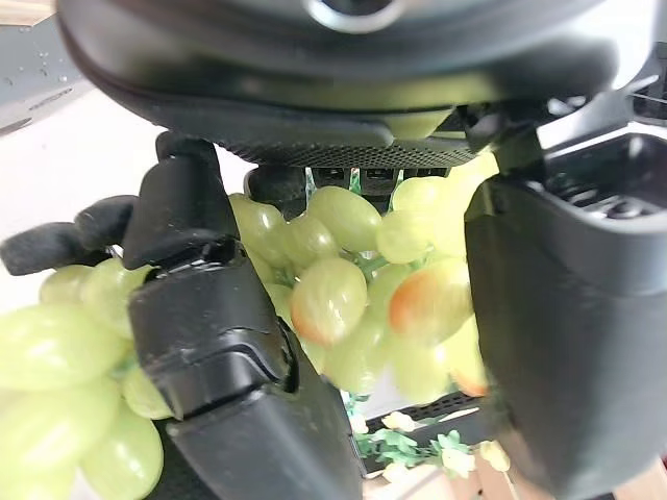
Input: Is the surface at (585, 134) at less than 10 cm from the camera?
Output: yes
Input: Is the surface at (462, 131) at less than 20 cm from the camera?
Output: yes
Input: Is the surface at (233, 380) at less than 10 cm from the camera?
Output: yes
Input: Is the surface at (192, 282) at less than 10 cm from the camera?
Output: yes
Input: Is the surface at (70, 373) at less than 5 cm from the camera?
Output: no
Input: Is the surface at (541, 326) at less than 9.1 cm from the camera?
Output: yes
